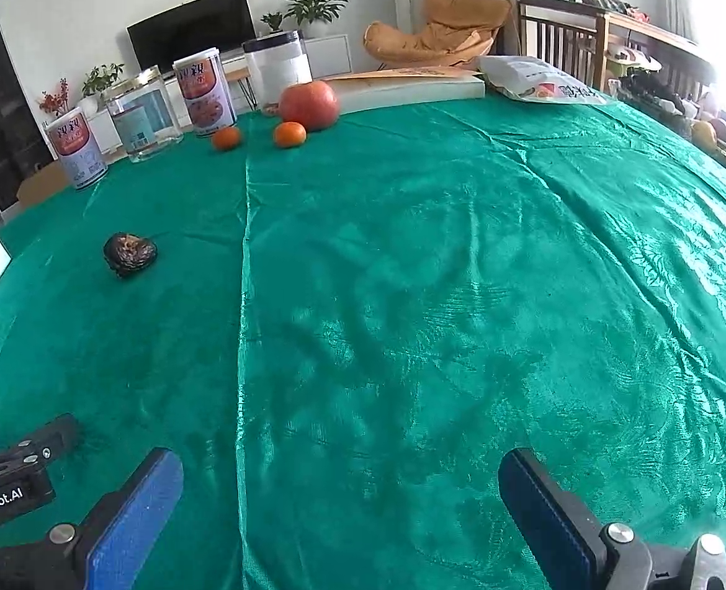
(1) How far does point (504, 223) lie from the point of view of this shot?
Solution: That's 24.1 cm.
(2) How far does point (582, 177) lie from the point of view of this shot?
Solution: That's 28.6 cm.
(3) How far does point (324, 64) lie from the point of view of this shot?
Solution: That's 237.5 cm.
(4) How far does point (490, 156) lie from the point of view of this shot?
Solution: That's 31.6 cm.
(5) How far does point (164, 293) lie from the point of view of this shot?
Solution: That's 23.0 cm.
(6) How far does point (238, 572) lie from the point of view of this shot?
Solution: That's 10.8 cm.
